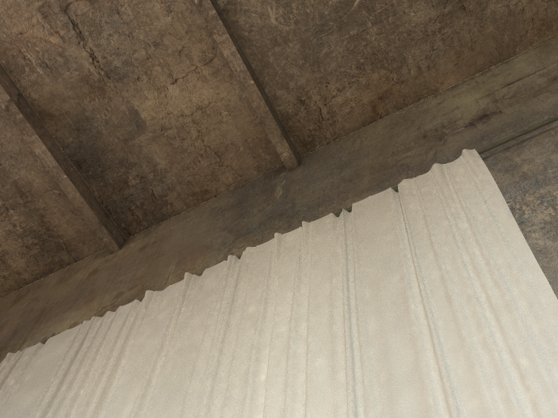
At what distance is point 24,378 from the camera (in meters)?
8.21

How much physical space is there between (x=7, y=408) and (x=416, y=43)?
7.07 m

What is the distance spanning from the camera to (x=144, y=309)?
26.9 feet

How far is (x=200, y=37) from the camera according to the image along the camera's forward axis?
10.1 metres

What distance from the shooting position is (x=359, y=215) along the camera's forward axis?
7.55 meters

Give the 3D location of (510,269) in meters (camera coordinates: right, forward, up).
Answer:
(1.81, 5.33, -0.47)

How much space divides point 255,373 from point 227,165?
5508mm

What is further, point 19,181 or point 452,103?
point 19,181

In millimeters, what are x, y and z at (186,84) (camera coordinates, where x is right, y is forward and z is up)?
(-1324, 10429, 1790)

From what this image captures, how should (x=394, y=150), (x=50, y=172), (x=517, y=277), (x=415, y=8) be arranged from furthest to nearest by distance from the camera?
1. (x=50, y=172)
2. (x=415, y=8)
3. (x=394, y=150)
4. (x=517, y=277)

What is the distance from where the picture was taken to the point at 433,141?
874 centimetres

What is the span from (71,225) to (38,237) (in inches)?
24.7

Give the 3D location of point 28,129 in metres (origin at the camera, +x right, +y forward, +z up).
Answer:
(-3.59, 10.48, 1.13)

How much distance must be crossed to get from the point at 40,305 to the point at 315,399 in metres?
6.89

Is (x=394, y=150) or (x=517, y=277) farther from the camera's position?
(x=394, y=150)

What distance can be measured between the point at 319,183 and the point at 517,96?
2757 millimetres

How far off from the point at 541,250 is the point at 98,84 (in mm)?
7154

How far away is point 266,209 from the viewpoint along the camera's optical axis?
9.58 m

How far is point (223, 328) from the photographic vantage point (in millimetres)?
6727

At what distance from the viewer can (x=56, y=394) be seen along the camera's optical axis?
24.5 ft

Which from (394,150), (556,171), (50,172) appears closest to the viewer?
(556,171)

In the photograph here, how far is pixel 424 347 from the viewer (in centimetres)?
499

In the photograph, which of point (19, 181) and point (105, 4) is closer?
point (105, 4)
